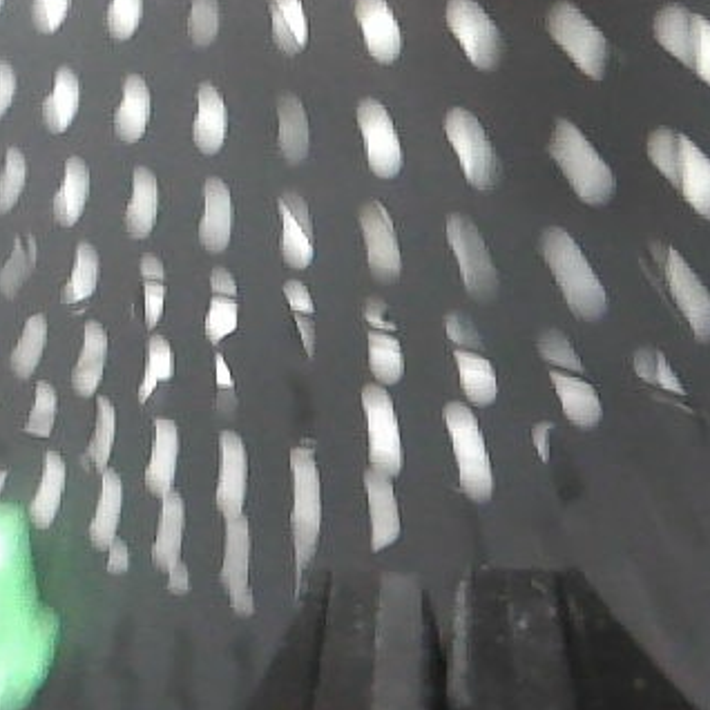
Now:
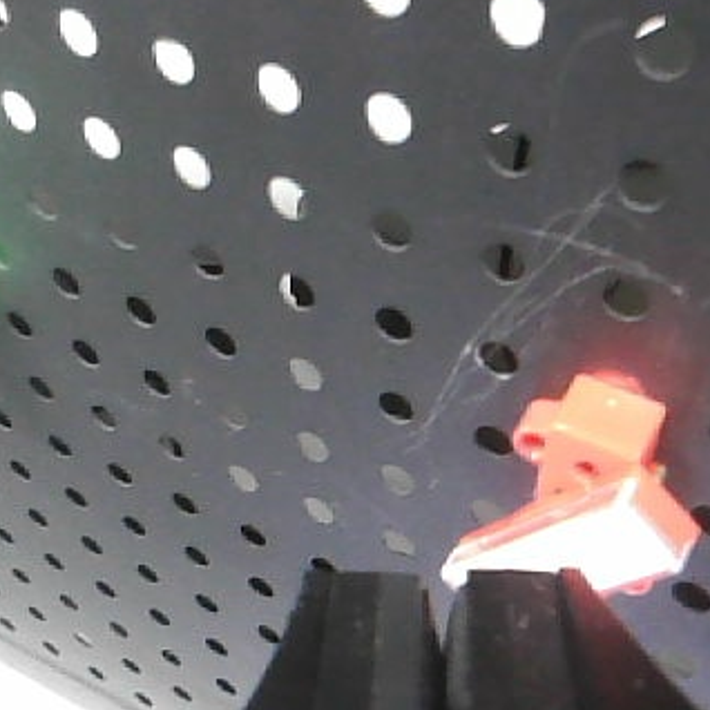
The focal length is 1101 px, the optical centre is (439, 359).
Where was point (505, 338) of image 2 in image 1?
hidden
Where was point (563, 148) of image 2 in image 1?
[495, 548]
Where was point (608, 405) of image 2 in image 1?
out of view
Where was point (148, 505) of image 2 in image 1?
out of view
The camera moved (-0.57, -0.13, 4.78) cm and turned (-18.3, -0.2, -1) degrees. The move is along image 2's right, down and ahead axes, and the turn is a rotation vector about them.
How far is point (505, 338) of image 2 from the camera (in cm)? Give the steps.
In image 1: hidden, so can't triangulate
Estimated depth ≈ 16.2 cm
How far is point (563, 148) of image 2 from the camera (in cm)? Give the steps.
In image 1: (495, 548)
Lens distortion: small
With the camera's turn undone = (495, 548) rotated by (18.3, 0.2, 1) degrees = (498, 194)
Disparity in x = 498 - 563 = -65 px
Pixels from centre = 498 - 439 = 59 px
Depth = (focal length · move right - pixels from centre · move ahead) / disparity = (1101 · (-0.57) - 59 · 4.78) / (-65) = (-627.57 - 282.02) / (-65) = -909.59 / (-65) = 14.0 cm
